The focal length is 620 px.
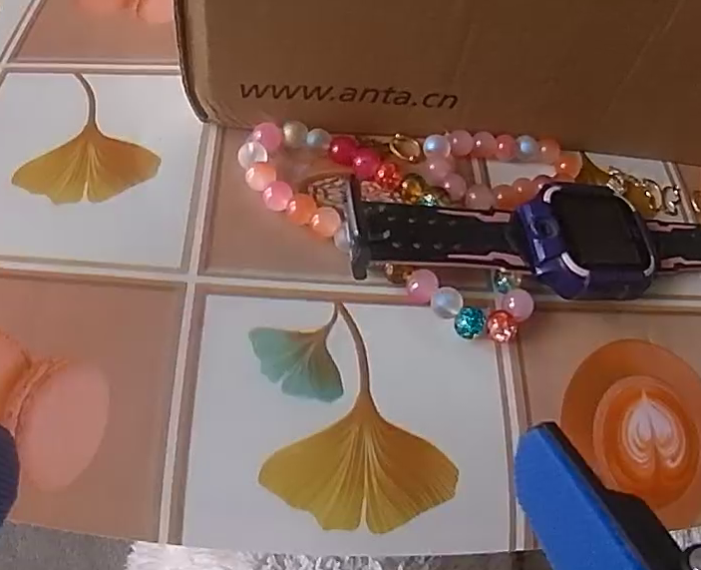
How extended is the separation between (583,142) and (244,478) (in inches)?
7.89

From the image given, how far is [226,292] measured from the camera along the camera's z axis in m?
0.21

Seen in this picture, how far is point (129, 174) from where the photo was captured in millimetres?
224

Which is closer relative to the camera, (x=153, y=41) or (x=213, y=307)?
(x=213, y=307)

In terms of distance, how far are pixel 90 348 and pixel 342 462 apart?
9.0cm

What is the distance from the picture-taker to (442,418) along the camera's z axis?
0.20 m

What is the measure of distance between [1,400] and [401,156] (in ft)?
0.57

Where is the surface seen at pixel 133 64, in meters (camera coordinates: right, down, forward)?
(-0.097, -0.101, 0.254)

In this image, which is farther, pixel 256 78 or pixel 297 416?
pixel 256 78

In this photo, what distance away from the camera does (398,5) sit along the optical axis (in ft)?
0.61

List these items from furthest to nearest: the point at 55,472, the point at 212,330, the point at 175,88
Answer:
the point at 175,88 → the point at 212,330 → the point at 55,472

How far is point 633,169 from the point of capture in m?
0.27

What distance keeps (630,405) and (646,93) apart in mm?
126

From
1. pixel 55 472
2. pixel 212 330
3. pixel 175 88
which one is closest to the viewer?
pixel 55 472

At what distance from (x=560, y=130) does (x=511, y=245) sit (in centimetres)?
7.5

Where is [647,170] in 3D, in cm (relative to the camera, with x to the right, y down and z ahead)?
(14.5, -5.3, 27.0)

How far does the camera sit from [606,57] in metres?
0.21

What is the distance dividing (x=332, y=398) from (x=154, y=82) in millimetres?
159

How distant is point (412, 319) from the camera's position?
0.699 feet

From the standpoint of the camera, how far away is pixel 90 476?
0.17 metres

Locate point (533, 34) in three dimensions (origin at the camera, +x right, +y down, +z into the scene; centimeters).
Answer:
(6.8, -8.7, 20.0)

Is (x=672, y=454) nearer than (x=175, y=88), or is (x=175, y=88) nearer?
(x=672, y=454)

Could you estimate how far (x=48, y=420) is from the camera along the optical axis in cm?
17.4
